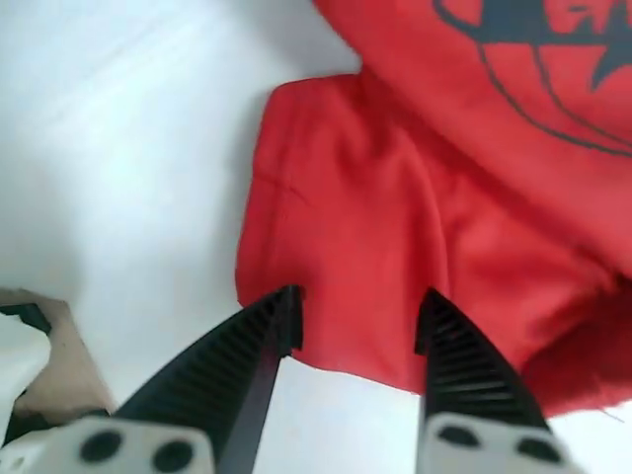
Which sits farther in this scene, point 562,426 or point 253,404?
point 562,426

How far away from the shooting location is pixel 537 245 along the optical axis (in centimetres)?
17.8

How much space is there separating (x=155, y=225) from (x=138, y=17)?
0.089 meters

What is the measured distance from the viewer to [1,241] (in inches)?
7.26

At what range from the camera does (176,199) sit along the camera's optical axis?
7.23 inches

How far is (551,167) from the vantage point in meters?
0.165

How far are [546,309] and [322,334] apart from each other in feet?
0.289

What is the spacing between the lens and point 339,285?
172mm

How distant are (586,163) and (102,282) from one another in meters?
0.192

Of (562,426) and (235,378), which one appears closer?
(235,378)

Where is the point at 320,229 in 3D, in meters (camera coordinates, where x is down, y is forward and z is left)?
(-0.003, 0.175, 0.002)

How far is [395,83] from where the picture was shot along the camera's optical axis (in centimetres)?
17.1

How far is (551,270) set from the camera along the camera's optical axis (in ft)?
0.577

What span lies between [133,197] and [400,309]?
11.7 centimetres

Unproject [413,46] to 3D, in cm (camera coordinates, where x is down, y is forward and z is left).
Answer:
(-6.9, 16.2, -3.1)

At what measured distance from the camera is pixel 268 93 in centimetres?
18.5

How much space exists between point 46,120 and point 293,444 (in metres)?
0.168

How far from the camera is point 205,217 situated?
7.20 inches

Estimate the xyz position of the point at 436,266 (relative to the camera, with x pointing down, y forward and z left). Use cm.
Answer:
(1.1, 17.3, -4.3)

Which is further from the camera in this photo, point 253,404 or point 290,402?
point 290,402

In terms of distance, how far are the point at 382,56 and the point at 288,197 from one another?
0.064 m
